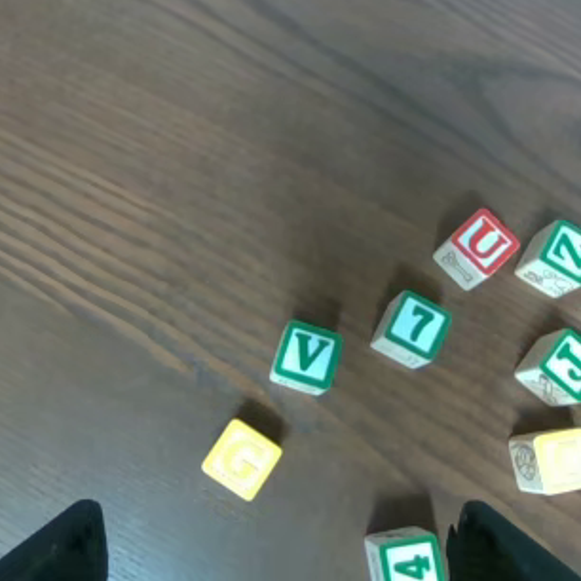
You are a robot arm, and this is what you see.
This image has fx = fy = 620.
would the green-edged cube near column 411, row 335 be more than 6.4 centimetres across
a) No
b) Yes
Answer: a
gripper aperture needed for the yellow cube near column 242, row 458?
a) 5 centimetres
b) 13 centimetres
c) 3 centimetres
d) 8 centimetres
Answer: c
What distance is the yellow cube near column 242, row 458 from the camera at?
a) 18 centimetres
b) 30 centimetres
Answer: b
